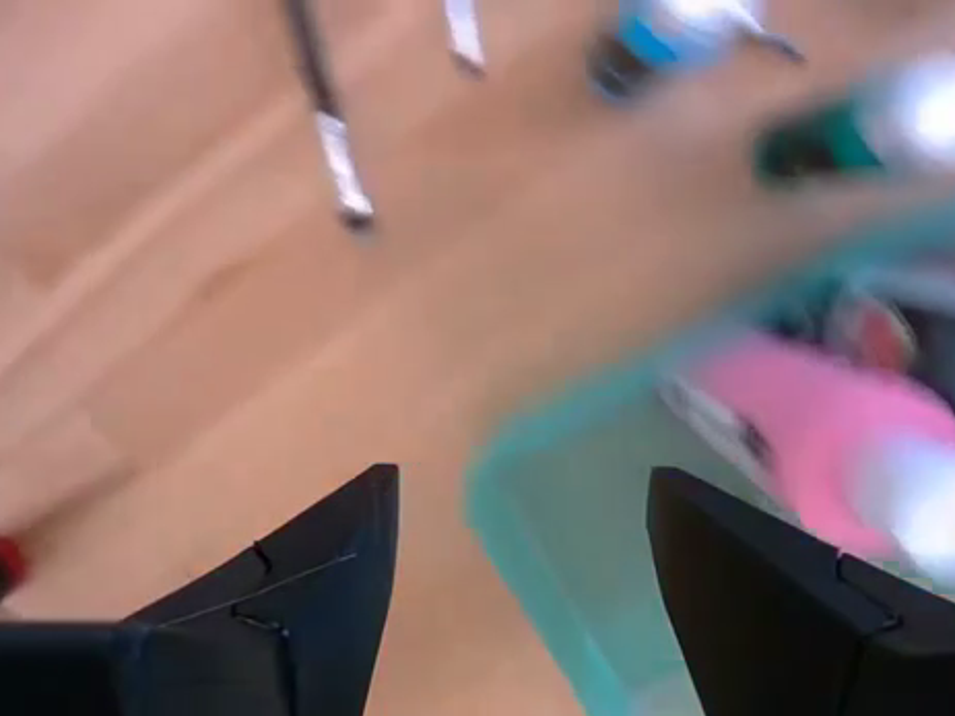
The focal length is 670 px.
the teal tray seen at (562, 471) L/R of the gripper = Right.
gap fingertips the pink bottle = 0.113 m.
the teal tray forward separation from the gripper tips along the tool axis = 0.193 m.
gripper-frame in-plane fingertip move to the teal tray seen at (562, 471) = Right: 0.039 m and down: 0.098 m.
